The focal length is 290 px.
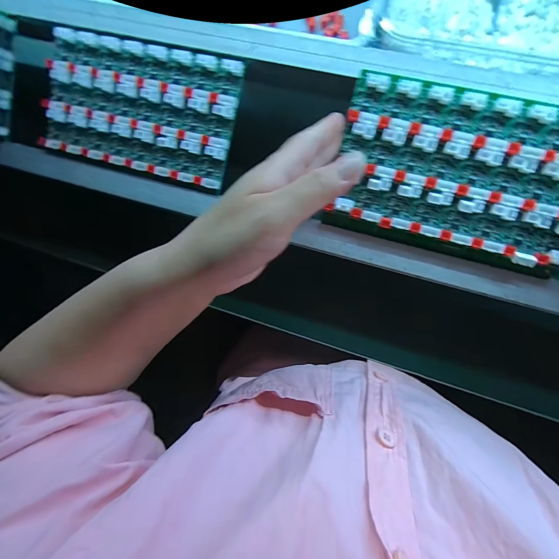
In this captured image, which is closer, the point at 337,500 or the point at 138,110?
the point at 337,500

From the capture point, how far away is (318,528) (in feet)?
0.459

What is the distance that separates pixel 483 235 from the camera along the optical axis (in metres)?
0.218

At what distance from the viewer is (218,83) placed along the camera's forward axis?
24.2cm

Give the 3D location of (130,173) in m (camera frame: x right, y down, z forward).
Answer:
(-0.133, -0.094, 0.261)

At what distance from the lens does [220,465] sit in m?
0.172

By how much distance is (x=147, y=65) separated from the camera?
0.248 metres

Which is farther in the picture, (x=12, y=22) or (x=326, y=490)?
(x=12, y=22)

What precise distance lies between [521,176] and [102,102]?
34.4 cm

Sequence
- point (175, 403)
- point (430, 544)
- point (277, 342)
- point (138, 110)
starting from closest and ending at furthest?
1. point (430, 544)
2. point (138, 110)
3. point (175, 403)
4. point (277, 342)

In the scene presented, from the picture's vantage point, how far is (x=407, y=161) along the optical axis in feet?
0.717

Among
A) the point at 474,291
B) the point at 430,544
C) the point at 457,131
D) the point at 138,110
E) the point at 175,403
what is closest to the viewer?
the point at 430,544

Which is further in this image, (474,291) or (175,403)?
(175,403)

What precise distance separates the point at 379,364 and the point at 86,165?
33.3 centimetres

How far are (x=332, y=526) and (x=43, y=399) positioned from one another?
0.200 meters

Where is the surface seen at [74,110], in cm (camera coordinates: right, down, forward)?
(-18.0, -14.8, 25.8)

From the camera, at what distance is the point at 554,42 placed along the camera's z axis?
244 mm

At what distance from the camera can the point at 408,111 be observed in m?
0.213

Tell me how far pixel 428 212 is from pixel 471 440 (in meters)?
0.173

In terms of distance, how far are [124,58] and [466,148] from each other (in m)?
0.283

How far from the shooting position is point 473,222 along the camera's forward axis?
0.714 ft

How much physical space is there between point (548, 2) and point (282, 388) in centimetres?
40.7

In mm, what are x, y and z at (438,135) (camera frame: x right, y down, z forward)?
(112, -101, 207)
